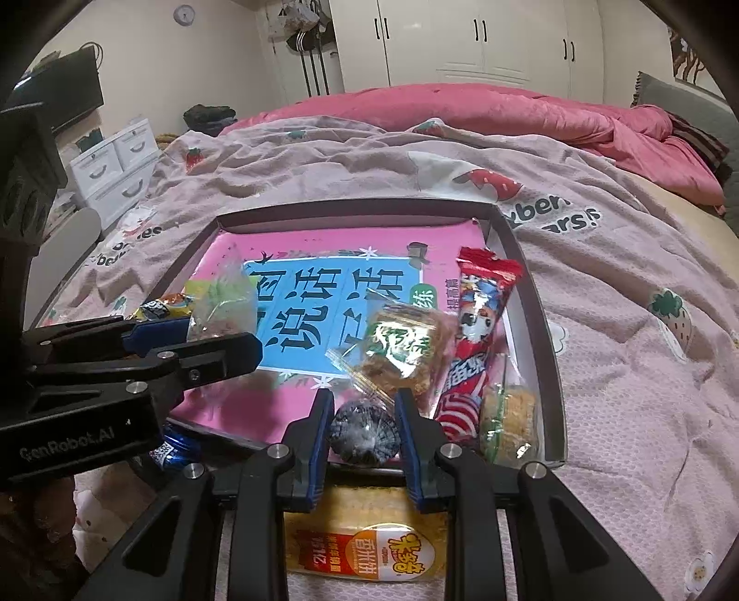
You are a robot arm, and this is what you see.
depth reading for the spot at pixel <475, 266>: 14.8cm
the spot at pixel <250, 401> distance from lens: 15.9cm
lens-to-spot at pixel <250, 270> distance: 24.6cm
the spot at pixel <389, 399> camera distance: 12.7cm
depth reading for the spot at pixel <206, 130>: 142.0cm
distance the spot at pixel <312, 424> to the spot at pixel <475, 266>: 11.7cm
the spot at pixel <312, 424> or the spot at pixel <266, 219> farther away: the spot at pixel <266, 219>
